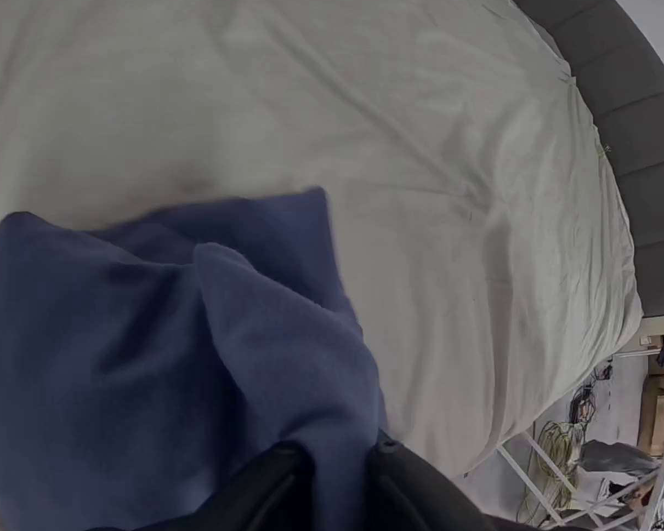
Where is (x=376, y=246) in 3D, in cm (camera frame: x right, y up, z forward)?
(2.9, 1.2, 19.7)

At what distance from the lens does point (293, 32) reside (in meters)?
0.201

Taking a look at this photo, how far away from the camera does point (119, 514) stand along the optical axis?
0.272 ft

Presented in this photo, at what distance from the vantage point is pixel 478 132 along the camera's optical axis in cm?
28.4

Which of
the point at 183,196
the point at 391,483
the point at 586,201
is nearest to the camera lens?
the point at 391,483

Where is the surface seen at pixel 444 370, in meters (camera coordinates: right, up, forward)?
(0.081, -0.073, 0.203)

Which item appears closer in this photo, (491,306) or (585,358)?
(491,306)

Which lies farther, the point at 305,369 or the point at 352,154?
the point at 352,154

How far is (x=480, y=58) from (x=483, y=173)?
21.4cm

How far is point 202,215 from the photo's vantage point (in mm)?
147

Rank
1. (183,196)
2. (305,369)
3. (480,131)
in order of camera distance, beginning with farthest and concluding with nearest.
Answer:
(480,131), (183,196), (305,369)

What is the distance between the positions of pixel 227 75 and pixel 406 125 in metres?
0.141

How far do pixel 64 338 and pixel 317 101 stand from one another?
20.4 cm

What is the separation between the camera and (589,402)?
1554 millimetres

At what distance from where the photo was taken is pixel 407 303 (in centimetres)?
19.9

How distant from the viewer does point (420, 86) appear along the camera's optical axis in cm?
25.6

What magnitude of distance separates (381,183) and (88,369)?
202 mm

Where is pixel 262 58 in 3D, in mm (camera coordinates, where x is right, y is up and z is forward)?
(-47, 145, 184)

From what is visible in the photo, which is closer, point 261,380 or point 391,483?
point 391,483

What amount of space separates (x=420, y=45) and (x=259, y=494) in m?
0.381

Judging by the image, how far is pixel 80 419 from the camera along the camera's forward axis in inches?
3.65

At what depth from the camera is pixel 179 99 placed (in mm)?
153

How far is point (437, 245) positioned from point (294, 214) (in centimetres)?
11.5
